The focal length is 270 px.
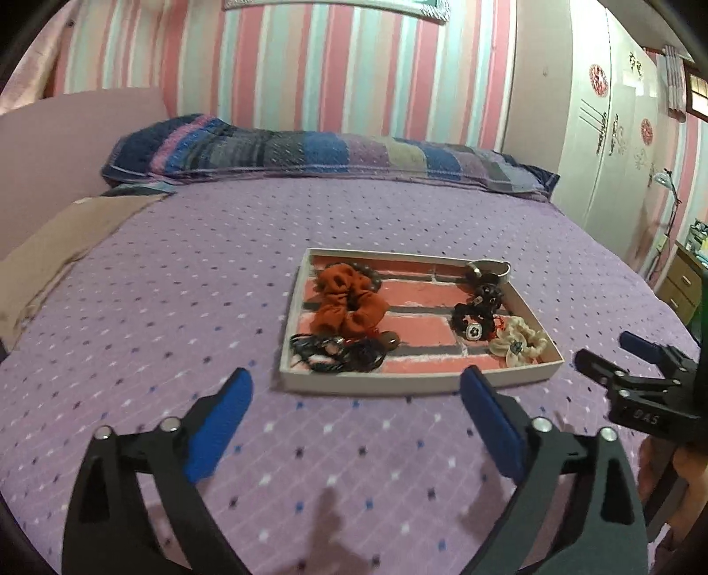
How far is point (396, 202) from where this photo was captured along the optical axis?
0.78 m

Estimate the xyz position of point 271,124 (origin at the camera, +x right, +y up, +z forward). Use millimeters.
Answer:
(-490, 978, 1342)

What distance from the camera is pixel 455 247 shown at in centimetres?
54.5

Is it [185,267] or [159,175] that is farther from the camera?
[159,175]

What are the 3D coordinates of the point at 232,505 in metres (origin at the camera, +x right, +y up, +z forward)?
(-0.094, -0.167, 0.146)

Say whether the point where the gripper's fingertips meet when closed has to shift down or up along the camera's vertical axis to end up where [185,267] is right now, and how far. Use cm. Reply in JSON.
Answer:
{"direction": "up", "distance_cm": 7.3}

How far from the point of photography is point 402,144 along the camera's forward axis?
102.9cm

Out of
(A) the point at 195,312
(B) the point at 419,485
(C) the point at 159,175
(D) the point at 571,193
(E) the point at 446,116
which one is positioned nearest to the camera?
(B) the point at 419,485

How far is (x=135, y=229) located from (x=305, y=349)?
60.9 centimetres

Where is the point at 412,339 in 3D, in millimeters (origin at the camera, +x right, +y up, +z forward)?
(71, -59, 323)

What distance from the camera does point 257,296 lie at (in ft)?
1.20

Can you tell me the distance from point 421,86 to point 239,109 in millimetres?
1106

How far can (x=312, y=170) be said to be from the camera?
3.061 feet

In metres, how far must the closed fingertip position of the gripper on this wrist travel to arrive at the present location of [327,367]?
0.12

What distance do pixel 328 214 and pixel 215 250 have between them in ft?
0.91

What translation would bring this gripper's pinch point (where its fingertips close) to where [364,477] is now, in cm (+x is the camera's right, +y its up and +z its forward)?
(0.9, -11.8, 5.3)

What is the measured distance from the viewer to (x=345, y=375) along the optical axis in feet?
0.77

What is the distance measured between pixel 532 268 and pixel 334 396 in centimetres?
52.4

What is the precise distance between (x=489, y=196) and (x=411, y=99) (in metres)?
0.85

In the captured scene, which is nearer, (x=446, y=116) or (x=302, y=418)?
(x=302, y=418)

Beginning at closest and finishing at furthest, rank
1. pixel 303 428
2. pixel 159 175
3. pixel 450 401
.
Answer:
pixel 303 428, pixel 450 401, pixel 159 175

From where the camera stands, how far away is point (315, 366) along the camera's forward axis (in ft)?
0.78

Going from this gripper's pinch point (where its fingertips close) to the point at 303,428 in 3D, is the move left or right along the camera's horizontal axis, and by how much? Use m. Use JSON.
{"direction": "left", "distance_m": 0.045}

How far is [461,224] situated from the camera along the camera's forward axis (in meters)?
0.66

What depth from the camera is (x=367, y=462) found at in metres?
0.20

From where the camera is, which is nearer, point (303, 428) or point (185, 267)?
point (303, 428)

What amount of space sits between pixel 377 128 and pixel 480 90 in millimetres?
774
